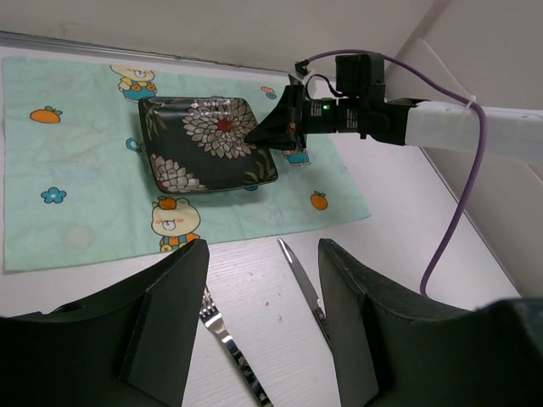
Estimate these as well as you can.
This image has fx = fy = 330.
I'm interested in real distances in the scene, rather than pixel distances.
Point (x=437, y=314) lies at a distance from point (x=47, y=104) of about 57.9 cm.
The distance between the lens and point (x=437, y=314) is 6.4 cm.
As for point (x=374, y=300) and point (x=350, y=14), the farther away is point (x=350, y=14).
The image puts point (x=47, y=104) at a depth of 48.1 cm.
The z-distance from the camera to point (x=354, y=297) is 8.3 cm.
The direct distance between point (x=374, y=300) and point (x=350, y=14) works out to 83.5 cm.
